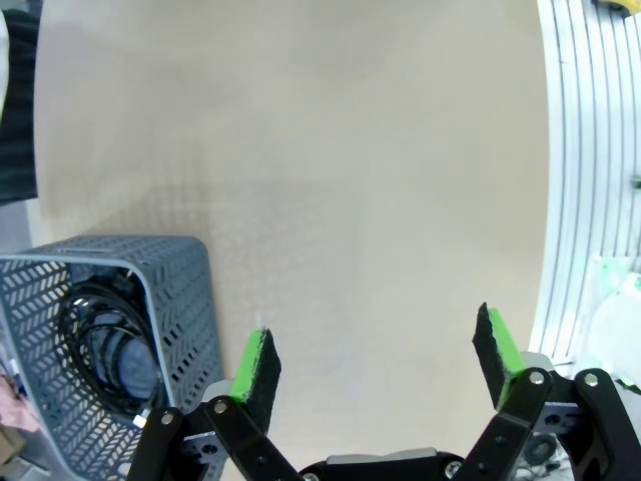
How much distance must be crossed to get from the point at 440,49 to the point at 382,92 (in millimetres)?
71

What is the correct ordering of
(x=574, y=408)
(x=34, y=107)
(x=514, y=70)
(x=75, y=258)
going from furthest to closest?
(x=34, y=107)
(x=514, y=70)
(x=75, y=258)
(x=574, y=408)

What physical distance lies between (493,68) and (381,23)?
0.113 metres

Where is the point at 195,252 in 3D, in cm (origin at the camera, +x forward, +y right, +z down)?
(33.7, -12.2, 0.5)

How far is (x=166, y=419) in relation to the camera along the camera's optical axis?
90mm

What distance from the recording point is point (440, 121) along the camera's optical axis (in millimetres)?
306

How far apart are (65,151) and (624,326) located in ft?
2.651

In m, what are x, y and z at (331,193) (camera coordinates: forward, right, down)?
(0.333, 0.008, -0.048)

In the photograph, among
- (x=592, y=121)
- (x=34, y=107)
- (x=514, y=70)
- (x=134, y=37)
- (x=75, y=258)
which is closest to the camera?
(x=75, y=258)

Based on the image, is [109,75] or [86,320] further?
[86,320]

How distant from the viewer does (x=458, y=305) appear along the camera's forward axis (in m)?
0.346

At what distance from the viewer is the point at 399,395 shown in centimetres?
37.8

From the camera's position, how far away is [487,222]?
324 mm

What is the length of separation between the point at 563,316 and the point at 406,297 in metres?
0.330

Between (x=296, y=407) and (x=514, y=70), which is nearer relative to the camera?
(x=514, y=70)

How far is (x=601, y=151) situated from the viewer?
413 mm

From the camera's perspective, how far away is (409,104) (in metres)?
0.306

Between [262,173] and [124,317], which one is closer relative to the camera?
[262,173]

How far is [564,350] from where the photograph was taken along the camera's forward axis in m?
0.491

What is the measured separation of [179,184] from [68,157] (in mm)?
166

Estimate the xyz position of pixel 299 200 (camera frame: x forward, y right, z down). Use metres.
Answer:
(0.337, -0.020, -0.042)

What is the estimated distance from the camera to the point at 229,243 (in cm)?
35.4

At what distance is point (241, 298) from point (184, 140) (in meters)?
0.171
